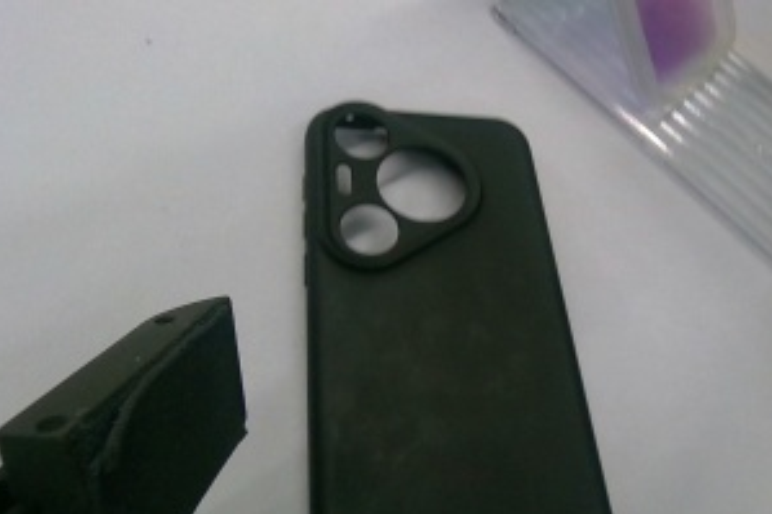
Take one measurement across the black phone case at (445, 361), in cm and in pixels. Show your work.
True size: about 7.3 cm
Edge pixels: (310, 365), (573, 359)
Apparent size = sqrt((573 - 310)^2 + (365 - 359)^2) = 263 px
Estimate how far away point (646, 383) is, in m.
0.174
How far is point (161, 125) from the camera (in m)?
0.178
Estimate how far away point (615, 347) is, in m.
0.178
